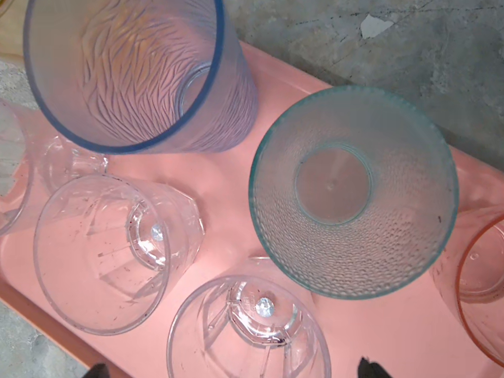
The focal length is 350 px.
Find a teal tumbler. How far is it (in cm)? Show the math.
Pixel: (353, 191)
Edge pixels: (269, 129), (436, 257)
Size in pixels = √((436 - 269)² + (257 - 129)²) = 210 px
Actual size ≈ 7.8 cm
Depth = focal length × actual size / size in pixels = 350 × 7.8 / 210 = 13.0 cm
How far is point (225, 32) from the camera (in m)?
0.119
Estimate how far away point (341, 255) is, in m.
0.139
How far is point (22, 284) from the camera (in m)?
0.306
